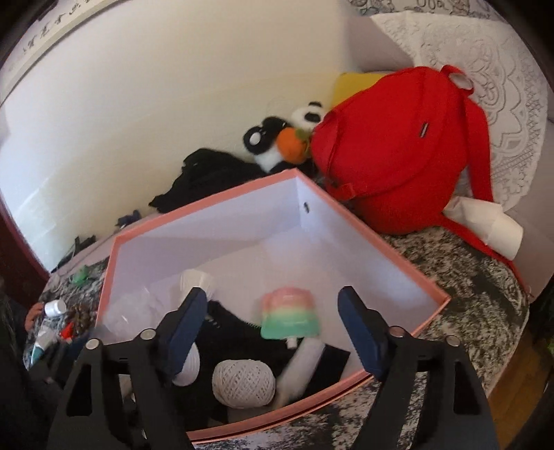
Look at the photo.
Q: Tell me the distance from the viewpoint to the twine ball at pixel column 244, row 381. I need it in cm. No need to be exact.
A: 17 cm
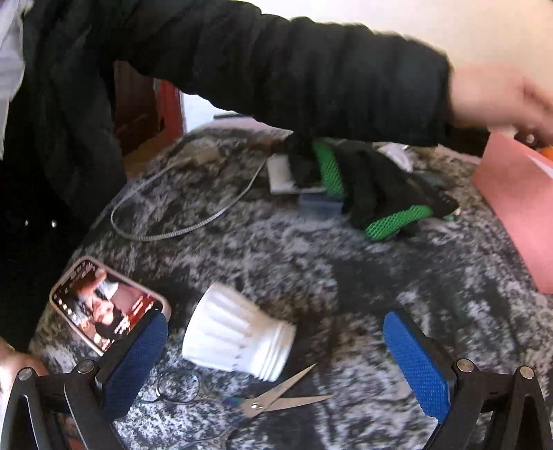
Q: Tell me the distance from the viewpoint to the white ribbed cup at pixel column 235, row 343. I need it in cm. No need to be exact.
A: 13 cm
